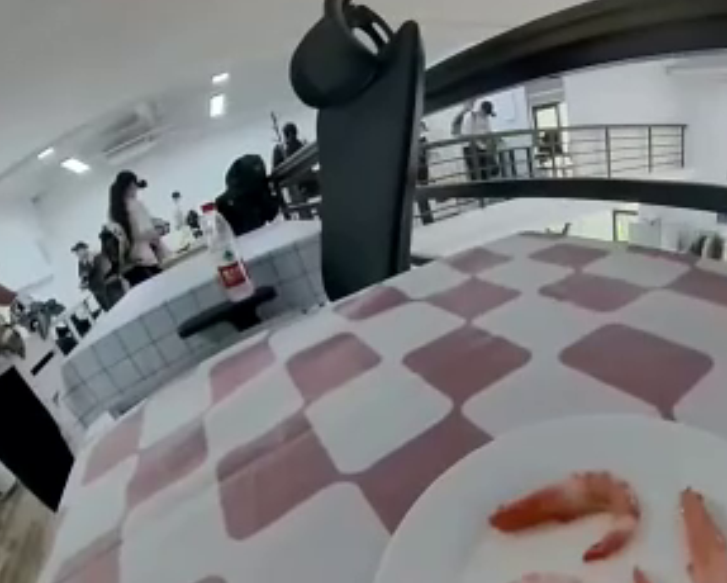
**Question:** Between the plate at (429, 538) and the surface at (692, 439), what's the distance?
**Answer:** The distance is about 10.7 centimeters.

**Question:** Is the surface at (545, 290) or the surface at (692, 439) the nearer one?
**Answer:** The surface at (692, 439), I think.

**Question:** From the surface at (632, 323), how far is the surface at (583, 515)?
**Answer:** About 16.5 centimeters.

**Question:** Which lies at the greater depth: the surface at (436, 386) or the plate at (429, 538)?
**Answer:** The surface at (436, 386) is the farther one.

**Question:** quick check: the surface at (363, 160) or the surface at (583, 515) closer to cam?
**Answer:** The surface at (583, 515) sits closer.

